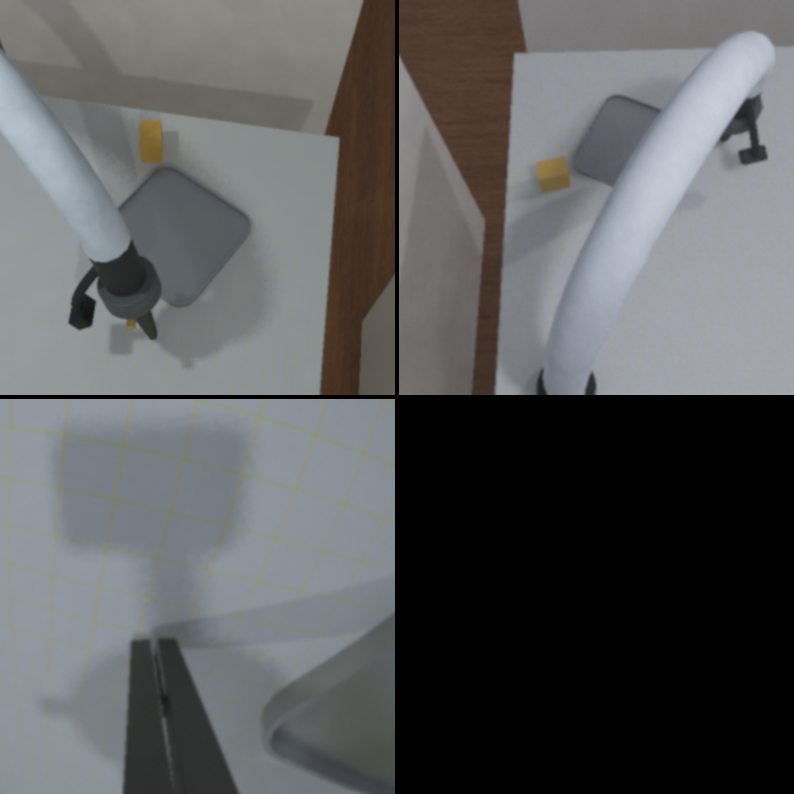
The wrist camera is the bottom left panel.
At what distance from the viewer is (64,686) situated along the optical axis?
13.4cm

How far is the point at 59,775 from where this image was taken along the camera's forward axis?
0.201m

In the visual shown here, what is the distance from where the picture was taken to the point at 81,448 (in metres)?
0.076

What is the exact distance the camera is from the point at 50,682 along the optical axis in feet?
0.437

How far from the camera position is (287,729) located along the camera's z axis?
149mm

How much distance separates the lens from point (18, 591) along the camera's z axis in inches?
4.06

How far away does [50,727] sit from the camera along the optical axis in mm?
158
